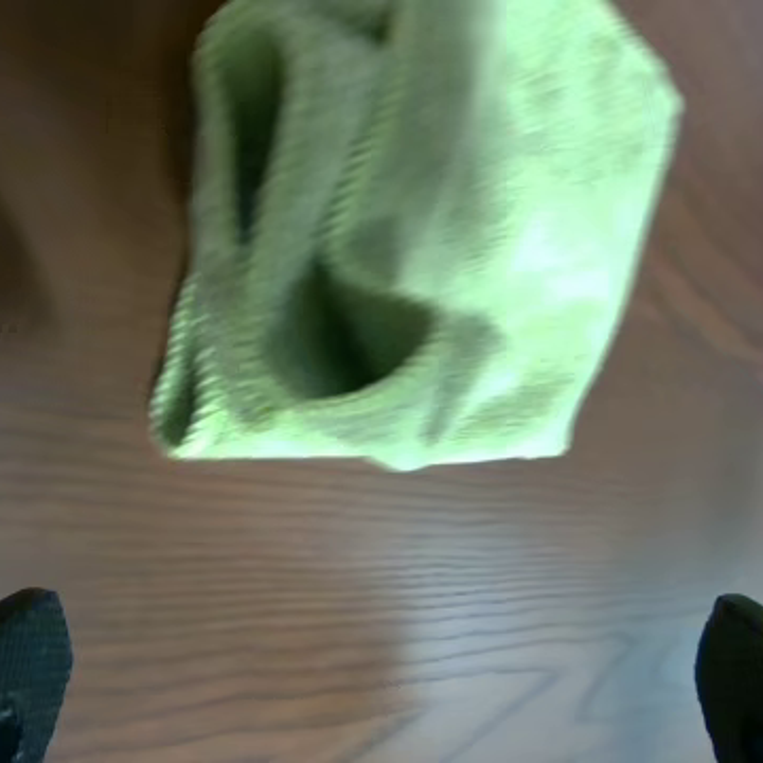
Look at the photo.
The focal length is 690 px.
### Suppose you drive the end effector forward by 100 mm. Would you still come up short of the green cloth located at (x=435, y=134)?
no

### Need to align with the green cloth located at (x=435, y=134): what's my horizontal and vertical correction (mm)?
right: 13 mm and up: 57 mm

